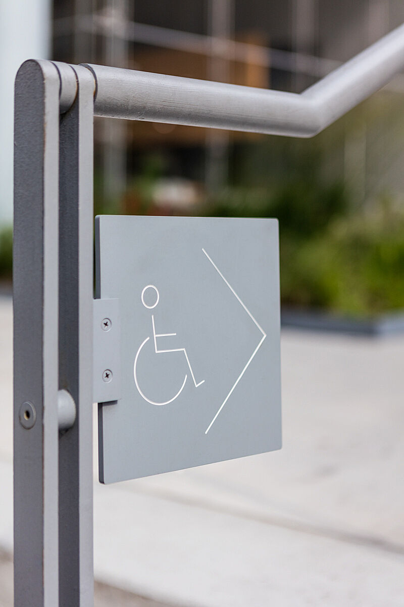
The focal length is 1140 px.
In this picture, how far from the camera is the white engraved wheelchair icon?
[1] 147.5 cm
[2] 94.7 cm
[2]
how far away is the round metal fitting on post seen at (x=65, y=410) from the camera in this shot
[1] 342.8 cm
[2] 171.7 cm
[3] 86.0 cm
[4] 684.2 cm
[3]
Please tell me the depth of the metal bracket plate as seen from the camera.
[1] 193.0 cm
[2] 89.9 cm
[2]
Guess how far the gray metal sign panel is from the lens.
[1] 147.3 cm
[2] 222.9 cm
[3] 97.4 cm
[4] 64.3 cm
[3]
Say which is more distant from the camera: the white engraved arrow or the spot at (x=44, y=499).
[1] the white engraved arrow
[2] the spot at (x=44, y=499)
[1]
